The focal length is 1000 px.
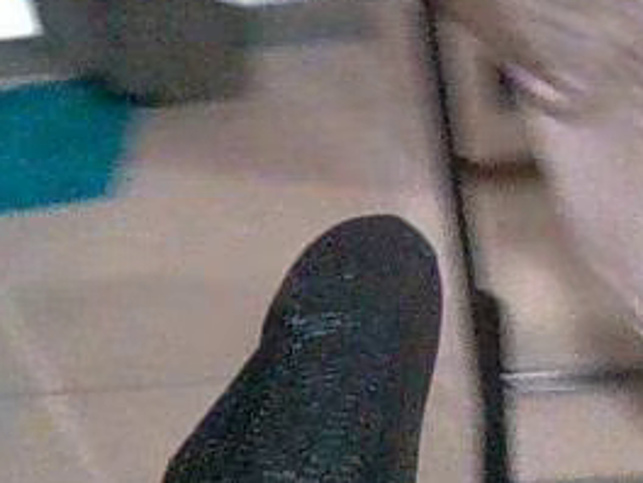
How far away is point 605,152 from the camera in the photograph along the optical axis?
60.5cm

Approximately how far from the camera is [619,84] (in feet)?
1.82

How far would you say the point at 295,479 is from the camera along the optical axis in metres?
0.06

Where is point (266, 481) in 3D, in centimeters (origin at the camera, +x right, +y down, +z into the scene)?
(-0.3, 1.5, 6.3)

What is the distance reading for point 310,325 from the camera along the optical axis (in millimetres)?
76

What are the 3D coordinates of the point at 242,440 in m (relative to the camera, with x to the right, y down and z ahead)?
(-0.005, 0.013, 0.067)

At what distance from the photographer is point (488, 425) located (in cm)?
97.6

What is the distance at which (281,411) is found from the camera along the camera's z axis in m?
0.07

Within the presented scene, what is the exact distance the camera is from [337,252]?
0.291 ft

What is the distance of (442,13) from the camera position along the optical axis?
0.70m

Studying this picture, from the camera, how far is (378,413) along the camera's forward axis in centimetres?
6.8
